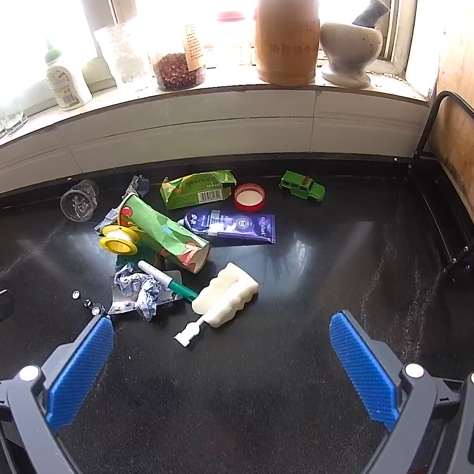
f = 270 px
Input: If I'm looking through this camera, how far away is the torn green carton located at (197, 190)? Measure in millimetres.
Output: 437
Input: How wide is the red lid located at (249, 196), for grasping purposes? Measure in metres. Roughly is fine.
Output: 0.05
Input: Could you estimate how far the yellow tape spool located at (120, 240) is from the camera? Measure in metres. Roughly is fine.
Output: 0.34
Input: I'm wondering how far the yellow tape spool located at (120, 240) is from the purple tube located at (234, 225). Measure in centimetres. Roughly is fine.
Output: 17
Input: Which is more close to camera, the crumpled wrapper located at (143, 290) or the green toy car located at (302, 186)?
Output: crumpled wrapper
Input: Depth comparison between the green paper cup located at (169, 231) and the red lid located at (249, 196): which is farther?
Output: red lid
